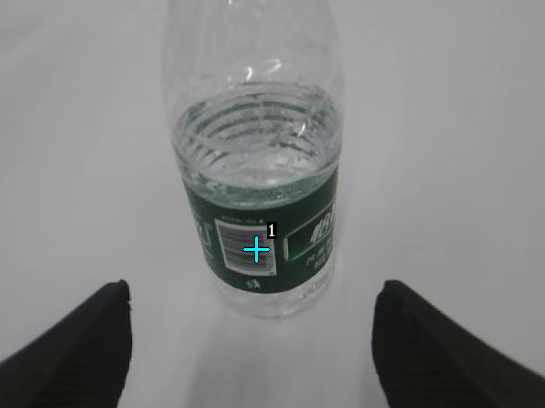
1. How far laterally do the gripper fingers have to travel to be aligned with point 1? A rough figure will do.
4 millimetres right
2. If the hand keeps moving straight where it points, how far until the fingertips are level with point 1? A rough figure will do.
approximately 44 millimetres
